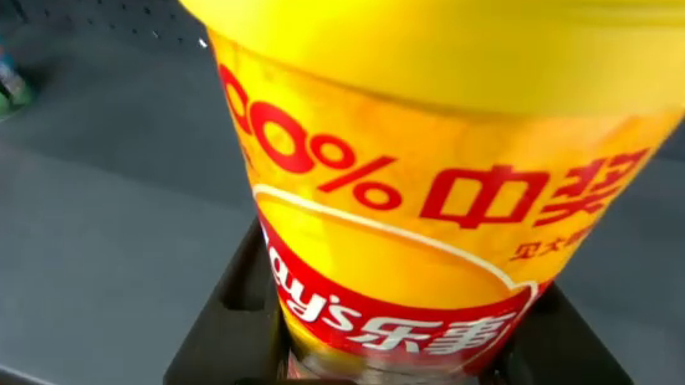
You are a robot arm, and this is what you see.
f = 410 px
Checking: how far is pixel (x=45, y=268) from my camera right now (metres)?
About 0.256 metres.

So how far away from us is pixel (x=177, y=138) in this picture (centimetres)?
About 33.2 centimetres.

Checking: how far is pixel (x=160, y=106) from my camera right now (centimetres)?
About 35.6 centimetres.

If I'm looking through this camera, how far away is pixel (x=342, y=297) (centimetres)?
About 6.2 centimetres.

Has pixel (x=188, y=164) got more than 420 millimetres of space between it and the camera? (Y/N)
N.

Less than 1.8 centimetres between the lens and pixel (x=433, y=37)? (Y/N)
N.

